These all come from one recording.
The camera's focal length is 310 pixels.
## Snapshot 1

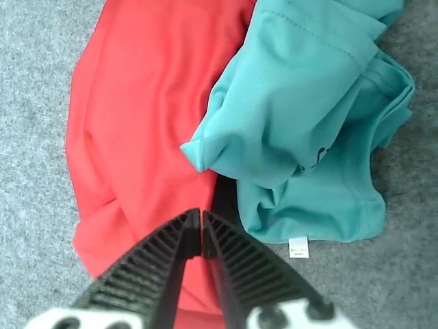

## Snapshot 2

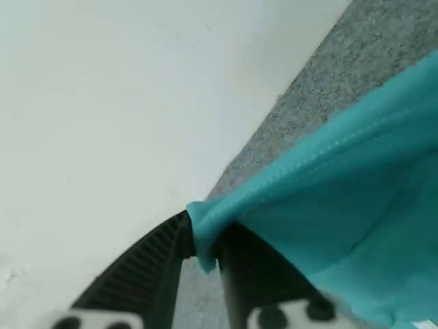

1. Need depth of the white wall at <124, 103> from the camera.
328 millimetres
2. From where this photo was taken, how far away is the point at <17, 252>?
393 millimetres
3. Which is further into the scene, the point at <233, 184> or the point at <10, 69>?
The point at <233, 184>
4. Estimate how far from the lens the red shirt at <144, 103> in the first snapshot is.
211 millimetres
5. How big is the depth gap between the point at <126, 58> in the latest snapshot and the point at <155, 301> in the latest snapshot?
221 millimetres
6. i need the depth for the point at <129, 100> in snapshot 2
329 millimetres
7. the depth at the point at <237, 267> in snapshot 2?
97 millimetres
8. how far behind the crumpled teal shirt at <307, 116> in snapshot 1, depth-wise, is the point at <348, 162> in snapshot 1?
44 millimetres
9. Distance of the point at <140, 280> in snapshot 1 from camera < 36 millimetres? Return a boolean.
False
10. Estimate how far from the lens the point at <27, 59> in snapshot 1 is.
288 millimetres
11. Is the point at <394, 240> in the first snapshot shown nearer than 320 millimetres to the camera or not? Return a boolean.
True
